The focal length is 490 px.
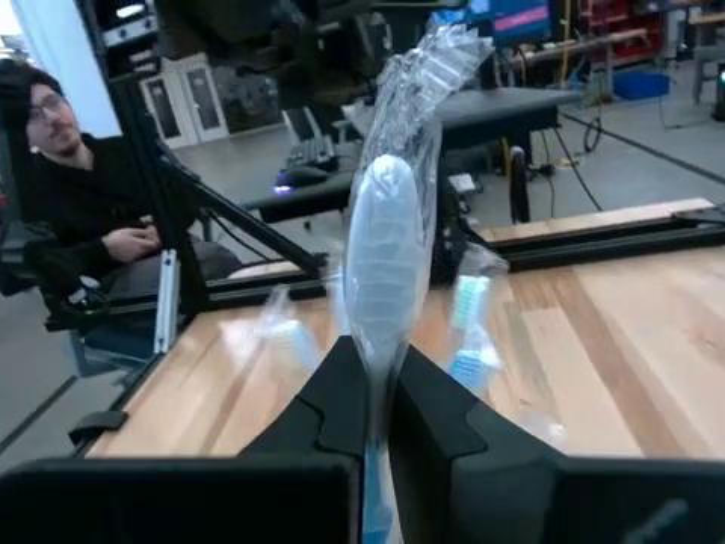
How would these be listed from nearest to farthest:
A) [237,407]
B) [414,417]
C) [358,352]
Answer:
[414,417]
[358,352]
[237,407]

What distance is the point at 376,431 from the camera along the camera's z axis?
0.299ft

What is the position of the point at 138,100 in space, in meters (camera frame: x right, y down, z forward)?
(-0.295, -0.226, 0.623)

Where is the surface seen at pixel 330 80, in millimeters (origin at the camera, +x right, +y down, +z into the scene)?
(-28, -161, 413)

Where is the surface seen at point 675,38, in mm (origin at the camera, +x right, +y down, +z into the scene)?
(3105, -2322, 5084)

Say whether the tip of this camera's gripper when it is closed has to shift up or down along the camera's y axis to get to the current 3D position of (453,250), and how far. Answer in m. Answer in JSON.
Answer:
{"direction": "up", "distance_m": 0.048}

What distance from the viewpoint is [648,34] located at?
201.27 inches

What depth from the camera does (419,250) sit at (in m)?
0.09

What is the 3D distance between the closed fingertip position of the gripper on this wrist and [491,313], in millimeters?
500

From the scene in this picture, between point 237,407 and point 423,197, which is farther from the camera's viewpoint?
point 237,407

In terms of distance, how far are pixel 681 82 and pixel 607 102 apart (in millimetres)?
684

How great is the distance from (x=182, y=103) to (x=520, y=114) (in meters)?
4.07

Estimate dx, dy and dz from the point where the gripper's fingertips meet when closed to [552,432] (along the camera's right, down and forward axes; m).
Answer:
(0.147, 0.109, 0.290)

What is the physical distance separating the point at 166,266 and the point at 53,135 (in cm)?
97.8

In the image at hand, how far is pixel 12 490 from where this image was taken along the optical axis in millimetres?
32

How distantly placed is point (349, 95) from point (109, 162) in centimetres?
130.6

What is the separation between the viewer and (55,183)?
1.41 metres

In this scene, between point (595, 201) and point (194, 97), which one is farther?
point (194, 97)

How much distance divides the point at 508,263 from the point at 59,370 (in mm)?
2597

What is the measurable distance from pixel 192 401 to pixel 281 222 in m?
0.67

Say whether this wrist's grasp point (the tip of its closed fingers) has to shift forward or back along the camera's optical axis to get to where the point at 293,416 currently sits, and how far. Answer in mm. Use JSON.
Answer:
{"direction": "back", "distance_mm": 41}

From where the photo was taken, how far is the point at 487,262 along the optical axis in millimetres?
665

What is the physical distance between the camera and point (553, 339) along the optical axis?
51.6cm

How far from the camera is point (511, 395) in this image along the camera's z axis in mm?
450

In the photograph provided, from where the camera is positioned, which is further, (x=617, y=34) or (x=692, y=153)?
(x=617, y=34)

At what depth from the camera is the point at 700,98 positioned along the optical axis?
499.3cm

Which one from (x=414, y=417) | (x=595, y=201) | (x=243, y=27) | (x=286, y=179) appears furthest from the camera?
(x=595, y=201)
